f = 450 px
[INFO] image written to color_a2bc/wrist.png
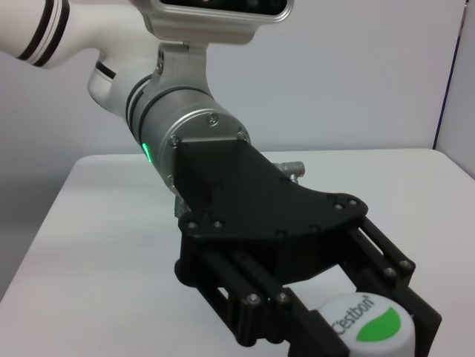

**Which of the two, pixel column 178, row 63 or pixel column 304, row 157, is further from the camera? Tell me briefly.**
Pixel column 304, row 157 is deeper.

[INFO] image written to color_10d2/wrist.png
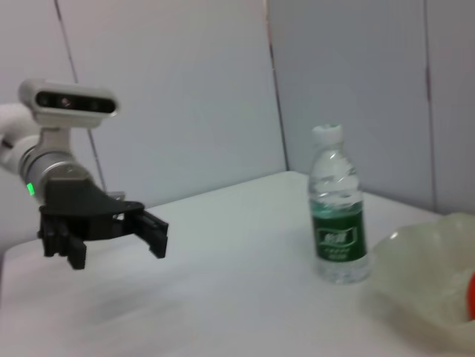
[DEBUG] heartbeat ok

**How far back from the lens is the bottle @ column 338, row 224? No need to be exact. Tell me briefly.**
Maybe 49 cm.

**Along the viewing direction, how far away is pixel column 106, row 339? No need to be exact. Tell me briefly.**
48 cm, roughly.

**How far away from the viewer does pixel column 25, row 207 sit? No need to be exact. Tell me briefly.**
Maybe 81 cm.

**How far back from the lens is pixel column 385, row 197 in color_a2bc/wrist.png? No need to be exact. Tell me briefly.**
The depth is 62 cm.

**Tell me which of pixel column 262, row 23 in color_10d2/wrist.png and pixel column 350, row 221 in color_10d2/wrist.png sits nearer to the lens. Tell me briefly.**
Pixel column 350, row 221 in color_10d2/wrist.png, I think.

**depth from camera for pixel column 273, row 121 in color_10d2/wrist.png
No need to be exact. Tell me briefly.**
Looks like 100 cm.

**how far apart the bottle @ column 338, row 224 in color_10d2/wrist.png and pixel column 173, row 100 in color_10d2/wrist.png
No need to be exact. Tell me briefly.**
Approximately 51 cm.

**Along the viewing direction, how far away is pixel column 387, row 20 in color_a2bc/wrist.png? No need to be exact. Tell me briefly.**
Roughly 68 cm.

